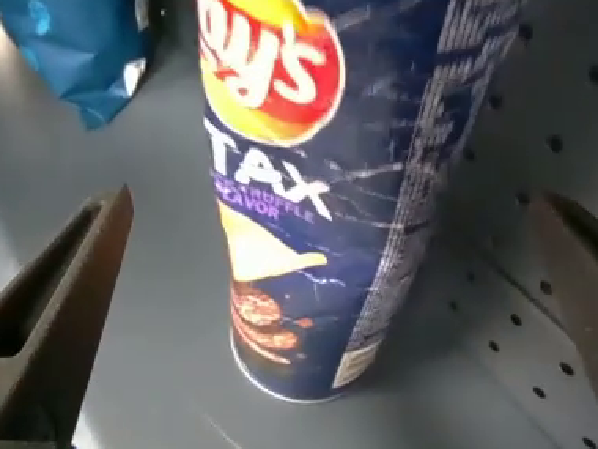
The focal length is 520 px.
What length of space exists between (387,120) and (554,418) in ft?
0.531

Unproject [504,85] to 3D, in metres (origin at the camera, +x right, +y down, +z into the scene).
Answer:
(0.062, -0.042, 0.157)

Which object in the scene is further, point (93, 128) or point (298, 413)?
point (93, 128)

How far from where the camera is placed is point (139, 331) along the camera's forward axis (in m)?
0.259

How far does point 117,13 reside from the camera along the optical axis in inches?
11.97

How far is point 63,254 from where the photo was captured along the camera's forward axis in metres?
0.095

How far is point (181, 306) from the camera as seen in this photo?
0.270 metres

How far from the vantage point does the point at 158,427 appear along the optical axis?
23.0 centimetres

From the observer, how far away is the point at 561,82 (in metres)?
0.140

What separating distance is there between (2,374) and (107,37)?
28.3 centimetres

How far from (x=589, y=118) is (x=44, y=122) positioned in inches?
12.91

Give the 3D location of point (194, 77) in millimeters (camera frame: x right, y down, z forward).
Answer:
(-74, -104, 366)

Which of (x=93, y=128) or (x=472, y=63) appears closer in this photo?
(x=472, y=63)

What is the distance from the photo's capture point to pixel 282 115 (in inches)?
4.10

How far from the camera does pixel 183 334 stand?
259mm

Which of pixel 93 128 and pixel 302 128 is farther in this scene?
pixel 93 128

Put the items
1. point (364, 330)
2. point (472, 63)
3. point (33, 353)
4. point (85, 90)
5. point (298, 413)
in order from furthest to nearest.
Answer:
1. point (85, 90)
2. point (298, 413)
3. point (364, 330)
4. point (472, 63)
5. point (33, 353)

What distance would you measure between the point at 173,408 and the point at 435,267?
0.438 feet

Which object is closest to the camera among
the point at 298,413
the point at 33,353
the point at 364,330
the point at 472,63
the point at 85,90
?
the point at 33,353

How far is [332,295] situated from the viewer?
0.151 m

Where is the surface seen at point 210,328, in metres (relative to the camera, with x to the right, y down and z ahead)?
(-0.045, 0.052, 0.263)

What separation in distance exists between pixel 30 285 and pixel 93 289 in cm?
1.1

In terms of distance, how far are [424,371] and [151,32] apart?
26.7 centimetres
